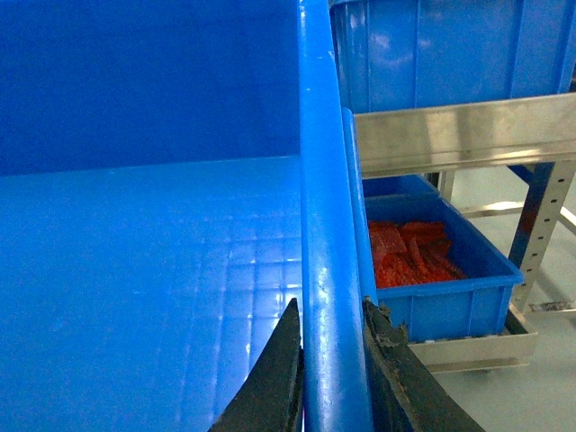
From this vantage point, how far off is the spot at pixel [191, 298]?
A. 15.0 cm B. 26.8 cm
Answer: B
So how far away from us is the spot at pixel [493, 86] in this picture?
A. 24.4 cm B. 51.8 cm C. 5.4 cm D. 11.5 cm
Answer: B
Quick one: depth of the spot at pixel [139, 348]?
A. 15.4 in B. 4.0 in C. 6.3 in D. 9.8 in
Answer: D
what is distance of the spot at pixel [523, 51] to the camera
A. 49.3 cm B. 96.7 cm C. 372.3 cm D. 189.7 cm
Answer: A
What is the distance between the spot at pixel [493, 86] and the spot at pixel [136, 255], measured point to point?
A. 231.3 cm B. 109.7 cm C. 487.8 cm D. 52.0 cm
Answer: D
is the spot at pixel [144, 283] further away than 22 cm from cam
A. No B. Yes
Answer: B
